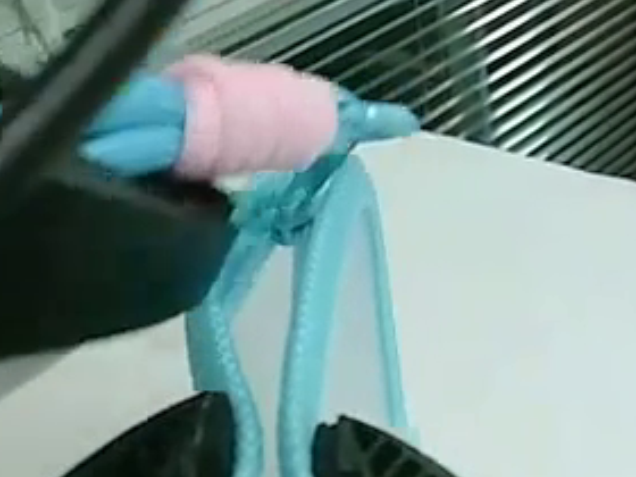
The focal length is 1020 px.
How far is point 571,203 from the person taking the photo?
1.684ft

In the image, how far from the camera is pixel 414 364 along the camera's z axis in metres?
0.435

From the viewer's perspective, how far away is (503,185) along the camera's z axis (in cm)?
53.7

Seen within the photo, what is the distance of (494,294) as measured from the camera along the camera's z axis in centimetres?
46.5

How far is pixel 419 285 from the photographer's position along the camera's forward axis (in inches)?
18.89

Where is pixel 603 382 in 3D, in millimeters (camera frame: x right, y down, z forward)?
(114, 58, 409)

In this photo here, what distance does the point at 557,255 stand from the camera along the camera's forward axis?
482 mm

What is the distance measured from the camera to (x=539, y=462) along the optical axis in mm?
379

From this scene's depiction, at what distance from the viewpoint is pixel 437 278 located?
1.578 feet

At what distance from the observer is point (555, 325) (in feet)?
1.446
